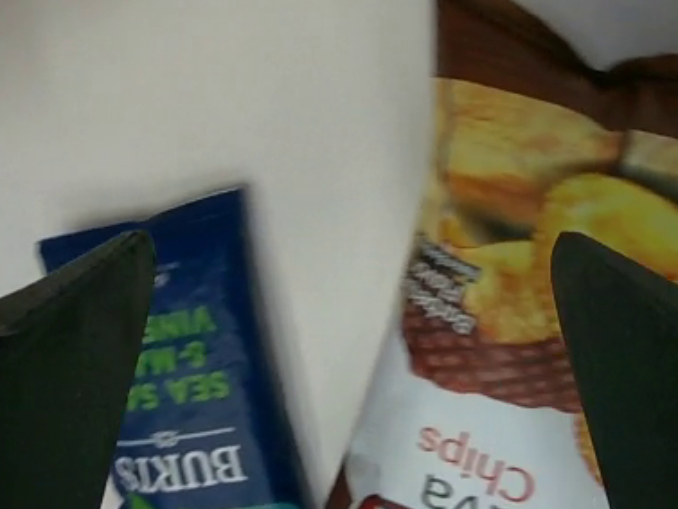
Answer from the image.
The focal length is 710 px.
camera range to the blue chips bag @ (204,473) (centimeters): 35.3
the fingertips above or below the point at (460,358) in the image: above
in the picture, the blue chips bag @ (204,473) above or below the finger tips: below
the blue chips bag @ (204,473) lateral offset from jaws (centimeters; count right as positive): -7.6
